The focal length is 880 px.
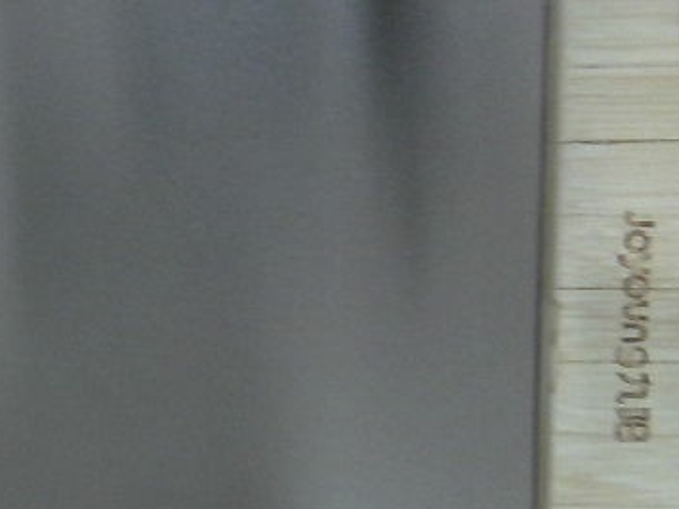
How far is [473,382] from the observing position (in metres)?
0.297

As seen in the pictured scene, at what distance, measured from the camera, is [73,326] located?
0.292m

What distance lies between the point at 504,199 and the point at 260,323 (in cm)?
9.0

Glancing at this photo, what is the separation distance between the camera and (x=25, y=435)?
289mm

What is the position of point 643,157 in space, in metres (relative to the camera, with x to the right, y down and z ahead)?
(0.092, -0.029, 0.286)

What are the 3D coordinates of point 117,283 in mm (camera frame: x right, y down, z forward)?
(-75, 9, 293)

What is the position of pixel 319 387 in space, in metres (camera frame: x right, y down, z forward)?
(-0.007, 0.045, 0.295)

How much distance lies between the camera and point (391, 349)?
29.6 centimetres

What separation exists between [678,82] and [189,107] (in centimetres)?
15.2

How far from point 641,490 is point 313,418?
105 mm

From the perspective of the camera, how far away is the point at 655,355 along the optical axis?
0.284m

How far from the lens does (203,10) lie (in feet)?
0.981

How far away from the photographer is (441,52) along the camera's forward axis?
0.302m

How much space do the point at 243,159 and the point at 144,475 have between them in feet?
0.369

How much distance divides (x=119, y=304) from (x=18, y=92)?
8.0cm

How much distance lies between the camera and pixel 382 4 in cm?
30.2

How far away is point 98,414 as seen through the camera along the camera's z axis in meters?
0.291
